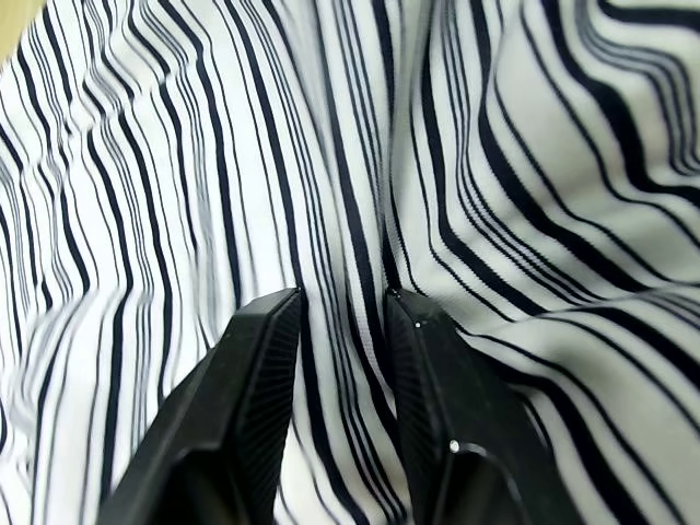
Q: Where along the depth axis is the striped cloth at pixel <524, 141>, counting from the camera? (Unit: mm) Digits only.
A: 76
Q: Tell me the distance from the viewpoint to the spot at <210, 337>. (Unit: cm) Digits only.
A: 11.8
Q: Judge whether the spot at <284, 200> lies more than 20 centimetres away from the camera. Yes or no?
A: no
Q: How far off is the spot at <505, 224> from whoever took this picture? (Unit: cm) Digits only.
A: 8.3
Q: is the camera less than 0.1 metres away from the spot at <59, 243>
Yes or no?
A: no
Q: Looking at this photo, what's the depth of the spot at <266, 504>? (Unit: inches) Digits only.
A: 2.6
